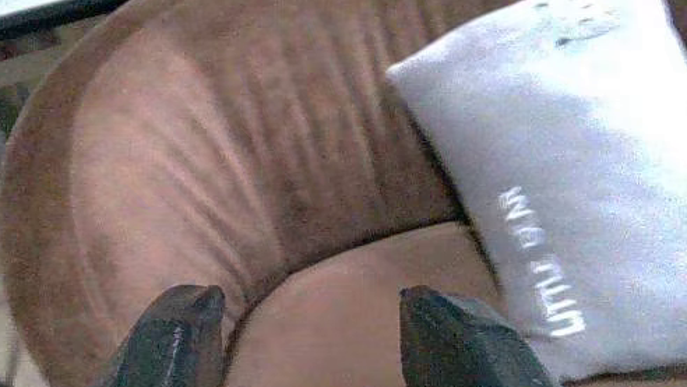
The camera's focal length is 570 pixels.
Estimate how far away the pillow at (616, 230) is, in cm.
53.1
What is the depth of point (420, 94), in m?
0.628
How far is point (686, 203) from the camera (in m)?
0.456
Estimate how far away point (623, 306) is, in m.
0.452
